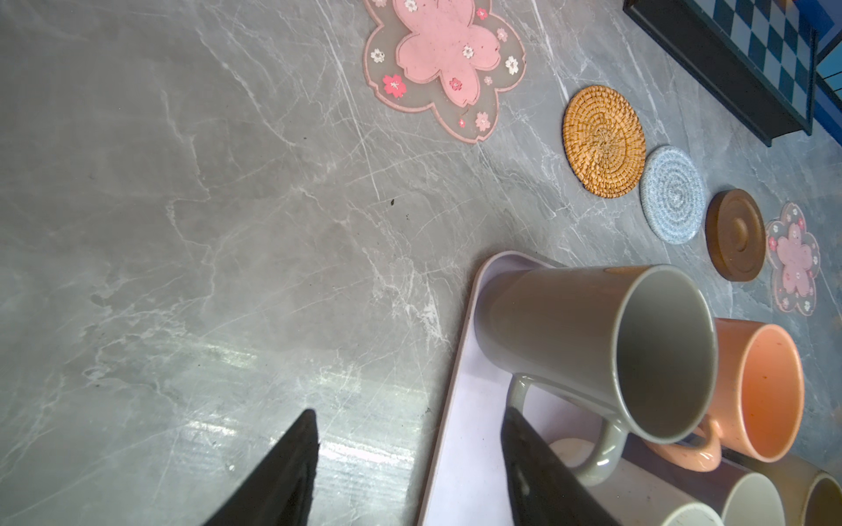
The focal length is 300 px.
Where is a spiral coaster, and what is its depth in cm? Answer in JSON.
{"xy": [671, 181], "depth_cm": 33.2}
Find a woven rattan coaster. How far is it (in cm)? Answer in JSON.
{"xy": [603, 132], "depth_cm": 30.0}
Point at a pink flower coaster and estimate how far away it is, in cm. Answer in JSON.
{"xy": [445, 53], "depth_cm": 24.4}
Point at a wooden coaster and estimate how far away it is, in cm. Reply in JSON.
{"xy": [735, 231], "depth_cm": 37.0}
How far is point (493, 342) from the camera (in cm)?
22.2
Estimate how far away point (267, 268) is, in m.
0.191
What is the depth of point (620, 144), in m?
0.307
